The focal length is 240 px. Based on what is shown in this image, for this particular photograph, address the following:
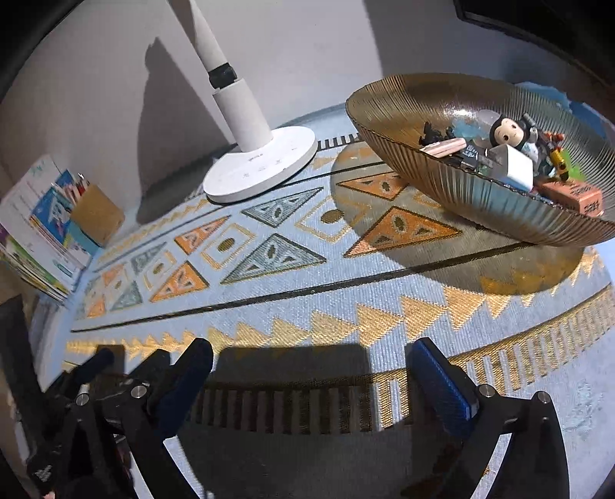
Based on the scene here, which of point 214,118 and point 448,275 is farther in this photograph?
point 214,118

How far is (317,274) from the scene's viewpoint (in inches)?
6.23

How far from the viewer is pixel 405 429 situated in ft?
0.292

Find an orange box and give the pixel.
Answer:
(572, 193)

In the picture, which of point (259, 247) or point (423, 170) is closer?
point (423, 170)

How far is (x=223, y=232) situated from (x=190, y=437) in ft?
0.603

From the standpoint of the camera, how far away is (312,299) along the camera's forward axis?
14.8cm

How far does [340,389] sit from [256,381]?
50mm

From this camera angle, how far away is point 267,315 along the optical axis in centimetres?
15.2

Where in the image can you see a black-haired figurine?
[507,130]

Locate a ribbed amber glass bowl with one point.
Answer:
(481, 199)

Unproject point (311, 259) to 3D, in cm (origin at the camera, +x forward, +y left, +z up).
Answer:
(16.7, -0.1, 0.9)

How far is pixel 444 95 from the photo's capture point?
18.7cm

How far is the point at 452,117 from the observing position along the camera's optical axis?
19.8cm

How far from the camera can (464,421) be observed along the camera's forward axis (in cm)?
5.3

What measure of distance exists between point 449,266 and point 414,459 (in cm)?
11.3

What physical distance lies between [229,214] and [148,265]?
0.125m

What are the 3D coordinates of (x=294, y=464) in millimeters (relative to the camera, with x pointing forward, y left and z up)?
(93, 8, -100)

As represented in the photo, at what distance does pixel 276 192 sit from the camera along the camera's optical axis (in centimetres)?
23.1

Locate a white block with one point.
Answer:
(514, 169)

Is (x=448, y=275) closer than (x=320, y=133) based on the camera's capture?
Yes
